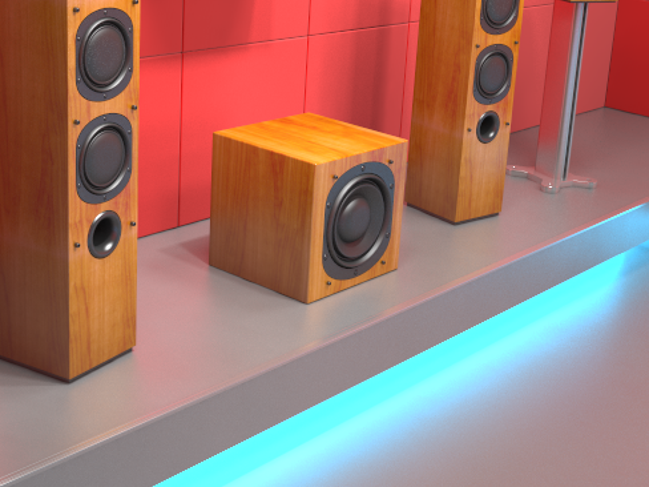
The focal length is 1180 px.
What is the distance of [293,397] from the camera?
2676mm

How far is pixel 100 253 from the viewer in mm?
2449

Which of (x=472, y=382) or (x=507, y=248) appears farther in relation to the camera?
(x=507, y=248)

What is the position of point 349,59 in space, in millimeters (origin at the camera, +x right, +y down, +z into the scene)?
(78, -586, 3741)

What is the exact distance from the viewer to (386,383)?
309 cm

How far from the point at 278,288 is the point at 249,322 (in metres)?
0.20

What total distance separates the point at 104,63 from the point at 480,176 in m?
1.51

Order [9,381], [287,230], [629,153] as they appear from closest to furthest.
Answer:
[9,381]
[287,230]
[629,153]

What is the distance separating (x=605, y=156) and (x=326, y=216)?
6.10ft

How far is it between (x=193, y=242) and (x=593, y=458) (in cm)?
123

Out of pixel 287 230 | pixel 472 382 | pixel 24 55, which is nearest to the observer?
pixel 24 55

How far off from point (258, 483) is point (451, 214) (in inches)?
47.6

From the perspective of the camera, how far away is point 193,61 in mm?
3250

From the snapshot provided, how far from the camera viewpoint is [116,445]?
7.54 ft

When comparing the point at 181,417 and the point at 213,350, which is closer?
the point at 181,417

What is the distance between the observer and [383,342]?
289 cm

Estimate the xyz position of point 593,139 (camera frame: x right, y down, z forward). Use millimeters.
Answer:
(1072, -415, 4617)

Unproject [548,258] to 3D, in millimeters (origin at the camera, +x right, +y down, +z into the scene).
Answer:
(659, 46, 3435)

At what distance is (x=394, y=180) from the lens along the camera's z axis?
10.00 feet

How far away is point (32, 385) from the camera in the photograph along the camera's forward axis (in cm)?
247

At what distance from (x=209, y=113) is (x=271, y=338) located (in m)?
0.88

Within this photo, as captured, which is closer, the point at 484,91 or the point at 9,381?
the point at 9,381

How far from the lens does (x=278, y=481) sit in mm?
2632
